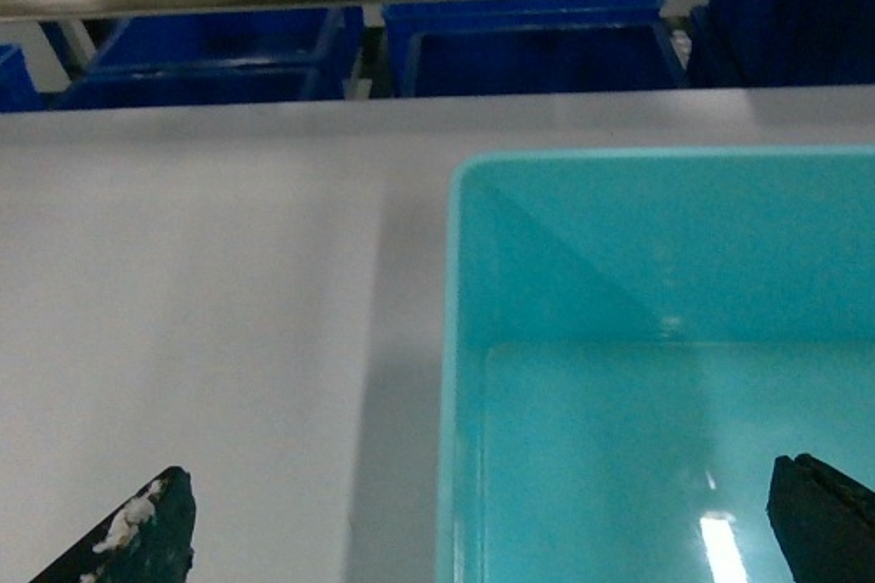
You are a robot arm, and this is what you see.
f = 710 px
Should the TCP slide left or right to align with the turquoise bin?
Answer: right
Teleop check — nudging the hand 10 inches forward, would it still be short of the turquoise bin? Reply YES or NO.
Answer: NO
